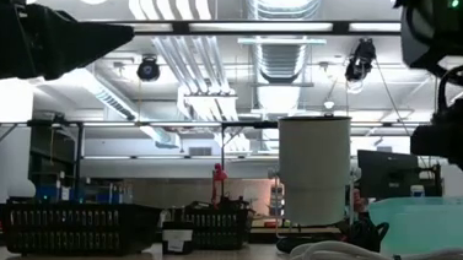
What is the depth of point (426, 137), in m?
0.33
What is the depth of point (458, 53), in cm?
32.5
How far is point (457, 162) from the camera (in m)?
0.35
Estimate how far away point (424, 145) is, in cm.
32.9
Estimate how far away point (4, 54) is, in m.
0.31
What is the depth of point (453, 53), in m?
0.32
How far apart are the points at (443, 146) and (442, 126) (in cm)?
1.7
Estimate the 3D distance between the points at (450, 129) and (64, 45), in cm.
34.4
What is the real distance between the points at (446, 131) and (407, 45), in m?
0.08
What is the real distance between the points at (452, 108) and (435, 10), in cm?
11.3
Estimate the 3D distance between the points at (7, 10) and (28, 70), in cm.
4.4
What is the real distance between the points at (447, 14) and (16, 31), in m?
0.33
